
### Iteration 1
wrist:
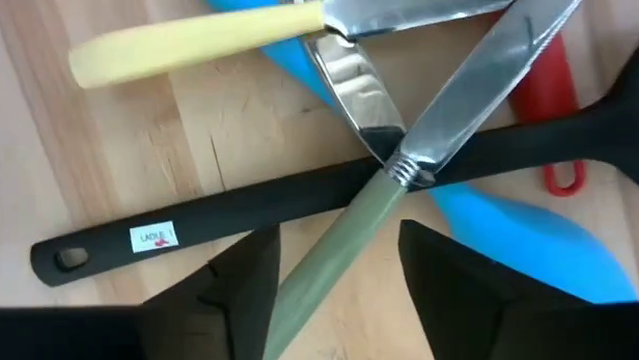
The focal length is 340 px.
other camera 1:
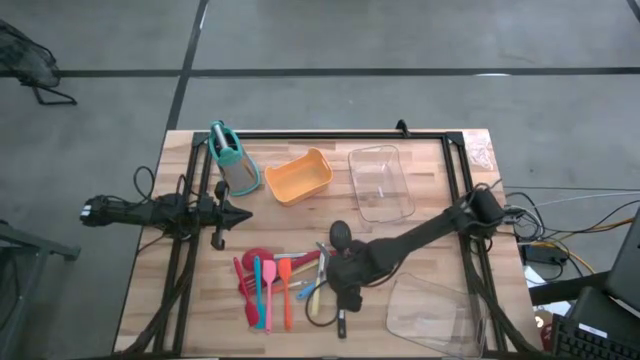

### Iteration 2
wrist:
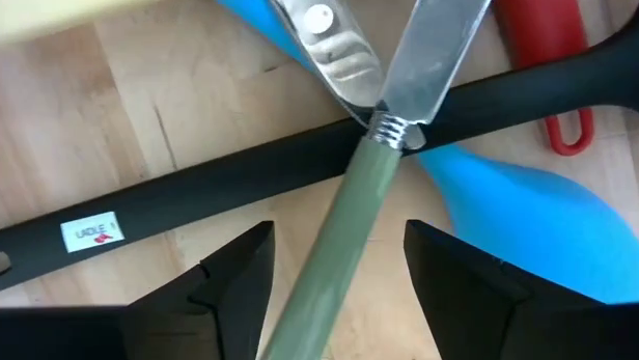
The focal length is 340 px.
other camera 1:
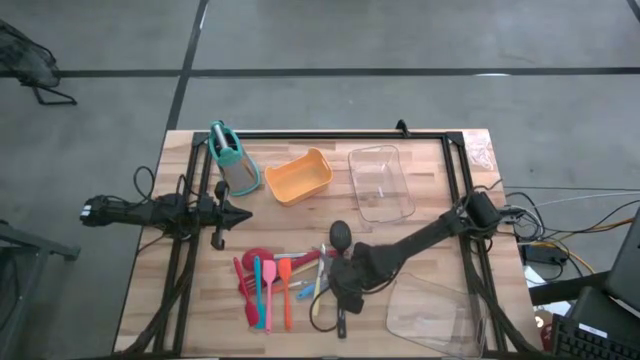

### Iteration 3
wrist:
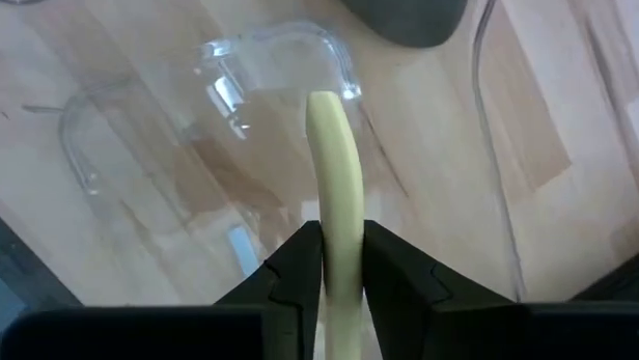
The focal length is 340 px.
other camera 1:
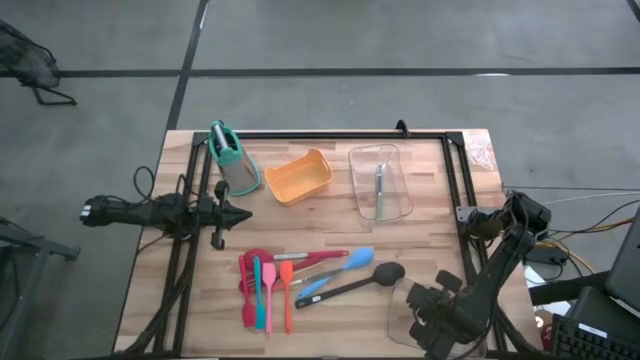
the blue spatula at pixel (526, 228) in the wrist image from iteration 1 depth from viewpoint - 14.3 cm
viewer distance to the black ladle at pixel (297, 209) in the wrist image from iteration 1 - 14.9 cm
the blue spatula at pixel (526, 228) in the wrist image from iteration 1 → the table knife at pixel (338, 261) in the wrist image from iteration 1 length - 8.3 cm
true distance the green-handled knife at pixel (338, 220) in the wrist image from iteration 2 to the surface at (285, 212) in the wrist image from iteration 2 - 3.9 cm
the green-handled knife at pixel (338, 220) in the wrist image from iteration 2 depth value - 9.9 cm
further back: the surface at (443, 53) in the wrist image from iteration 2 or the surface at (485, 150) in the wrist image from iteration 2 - the surface at (485, 150) in the wrist image from iteration 2
